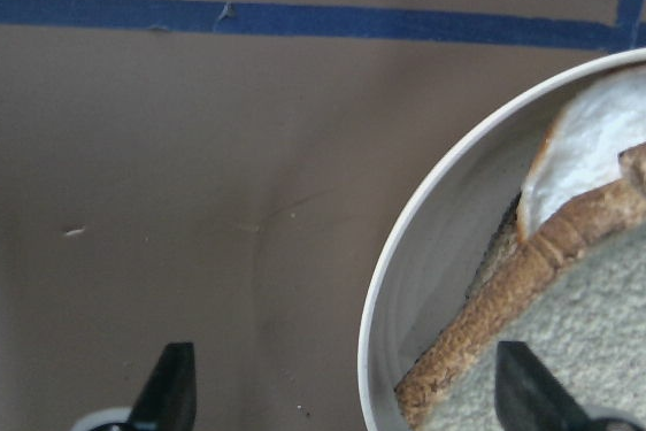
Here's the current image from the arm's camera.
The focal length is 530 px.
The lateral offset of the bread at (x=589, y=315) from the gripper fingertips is 8 cm right.
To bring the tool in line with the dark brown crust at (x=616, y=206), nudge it right.
